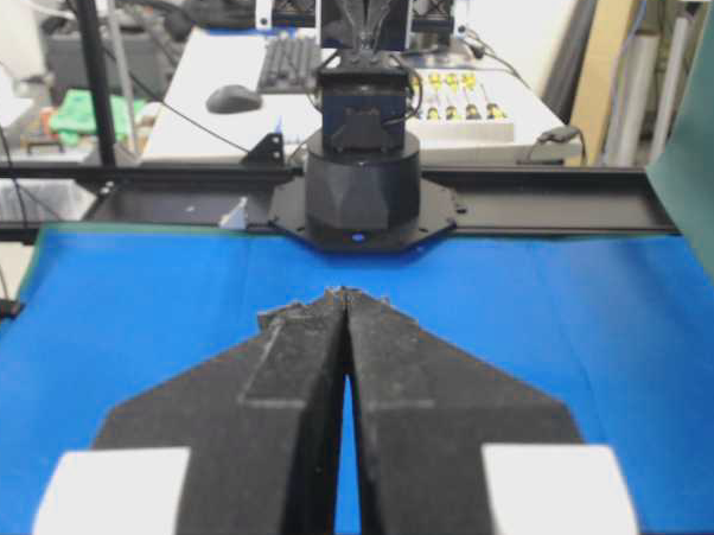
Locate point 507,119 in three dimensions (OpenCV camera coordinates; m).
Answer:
(0.227, -0.224, 1.170)

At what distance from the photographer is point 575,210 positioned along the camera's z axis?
2.945 feet

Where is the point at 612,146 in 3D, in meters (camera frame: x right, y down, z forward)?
(0.909, -0.431, 2.748)

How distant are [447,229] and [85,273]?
37.3 cm

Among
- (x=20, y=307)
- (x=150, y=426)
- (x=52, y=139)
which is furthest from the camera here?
(x=52, y=139)

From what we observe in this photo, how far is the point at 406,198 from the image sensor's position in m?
0.81

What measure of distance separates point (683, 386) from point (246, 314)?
374 mm

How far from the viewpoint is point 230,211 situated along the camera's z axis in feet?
2.90

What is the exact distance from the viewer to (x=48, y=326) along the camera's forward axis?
67.5cm

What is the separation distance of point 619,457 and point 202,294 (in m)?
0.39

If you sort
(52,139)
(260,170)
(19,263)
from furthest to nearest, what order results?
(52,139) > (260,170) > (19,263)

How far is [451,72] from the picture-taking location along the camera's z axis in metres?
1.49

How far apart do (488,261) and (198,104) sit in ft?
2.62

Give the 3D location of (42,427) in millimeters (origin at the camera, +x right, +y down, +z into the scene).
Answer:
(-230, 117, 561)

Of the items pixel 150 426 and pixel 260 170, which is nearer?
pixel 150 426

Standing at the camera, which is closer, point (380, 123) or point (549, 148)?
point (380, 123)

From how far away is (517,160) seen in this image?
1.14 metres

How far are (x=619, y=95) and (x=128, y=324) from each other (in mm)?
2367

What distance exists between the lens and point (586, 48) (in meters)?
2.71

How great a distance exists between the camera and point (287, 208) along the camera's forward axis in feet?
2.80

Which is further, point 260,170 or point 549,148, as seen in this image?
point 549,148

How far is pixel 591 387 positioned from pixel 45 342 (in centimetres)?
45.4

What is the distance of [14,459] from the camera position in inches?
20.96
